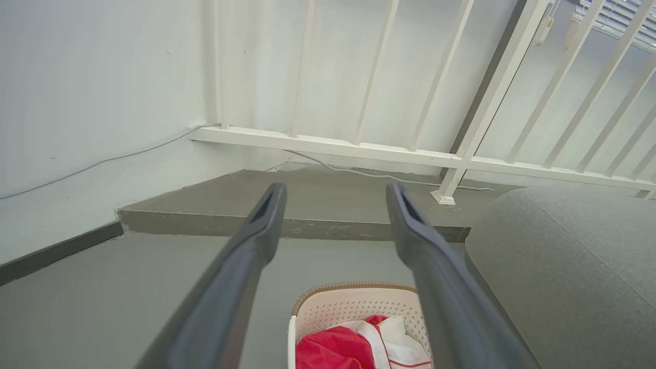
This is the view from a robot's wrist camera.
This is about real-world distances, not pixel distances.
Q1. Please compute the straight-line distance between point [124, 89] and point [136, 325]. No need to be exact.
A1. 483 millimetres

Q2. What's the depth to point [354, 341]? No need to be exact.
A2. 456 millimetres

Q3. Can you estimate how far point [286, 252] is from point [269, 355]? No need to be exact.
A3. 261 millimetres

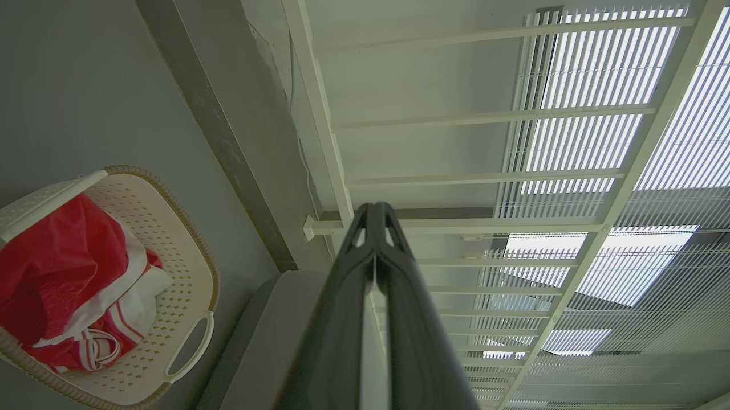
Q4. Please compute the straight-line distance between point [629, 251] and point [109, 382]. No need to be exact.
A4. 1591 millimetres

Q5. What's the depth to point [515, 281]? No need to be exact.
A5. 1156 millimetres

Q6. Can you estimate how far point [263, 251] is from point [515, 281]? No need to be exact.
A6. 1007 millimetres

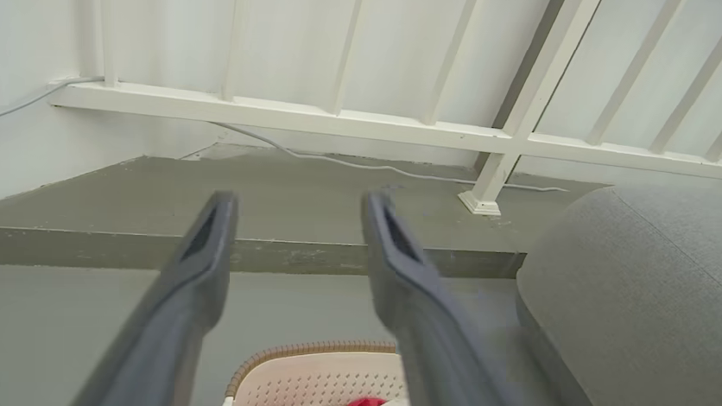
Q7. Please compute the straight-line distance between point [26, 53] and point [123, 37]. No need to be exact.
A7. 165 millimetres

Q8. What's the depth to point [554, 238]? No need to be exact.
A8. 698 millimetres

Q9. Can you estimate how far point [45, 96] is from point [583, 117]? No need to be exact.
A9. 1179 millimetres

